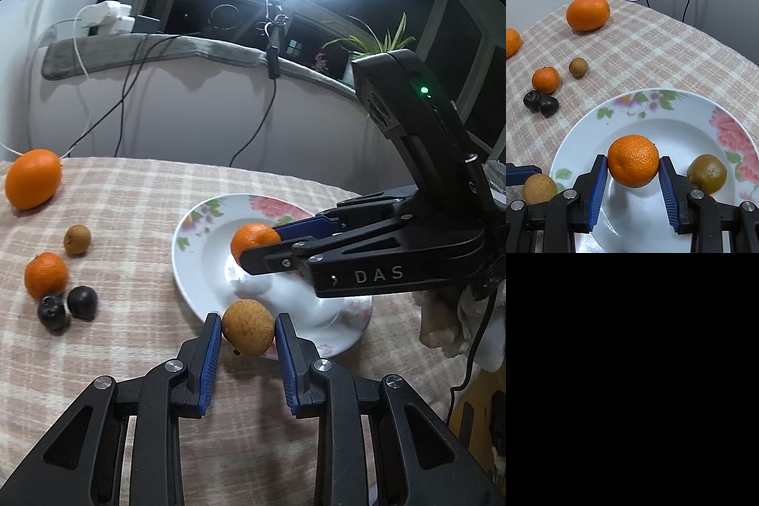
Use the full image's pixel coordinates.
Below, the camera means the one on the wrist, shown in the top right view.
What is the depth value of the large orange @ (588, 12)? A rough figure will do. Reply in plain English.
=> It's roughly 24 cm from the lens.
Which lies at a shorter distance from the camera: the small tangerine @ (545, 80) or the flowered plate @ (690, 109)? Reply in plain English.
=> That's the flowered plate.
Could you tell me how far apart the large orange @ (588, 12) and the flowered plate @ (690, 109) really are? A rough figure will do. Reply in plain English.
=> They're about 22 cm apart.
